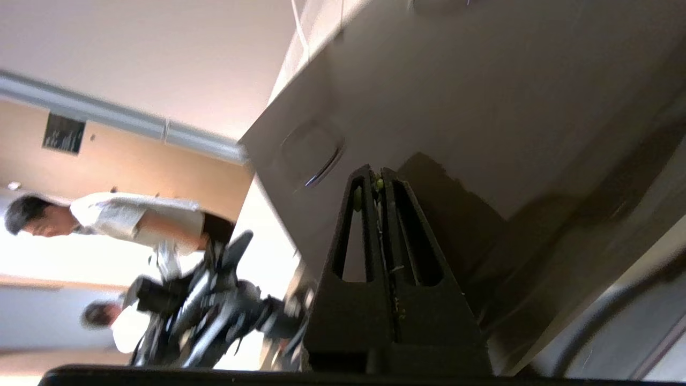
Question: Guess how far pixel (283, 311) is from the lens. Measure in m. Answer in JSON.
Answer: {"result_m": 0.633}

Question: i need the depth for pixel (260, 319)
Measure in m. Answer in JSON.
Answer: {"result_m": 0.613}

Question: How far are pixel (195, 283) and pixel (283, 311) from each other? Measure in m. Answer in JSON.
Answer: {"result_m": 0.163}

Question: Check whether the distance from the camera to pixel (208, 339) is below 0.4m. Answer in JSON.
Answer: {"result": false}

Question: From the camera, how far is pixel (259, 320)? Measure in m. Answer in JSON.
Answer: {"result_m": 0.613}

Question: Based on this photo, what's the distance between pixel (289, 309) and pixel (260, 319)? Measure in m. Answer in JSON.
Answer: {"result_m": 0.057}

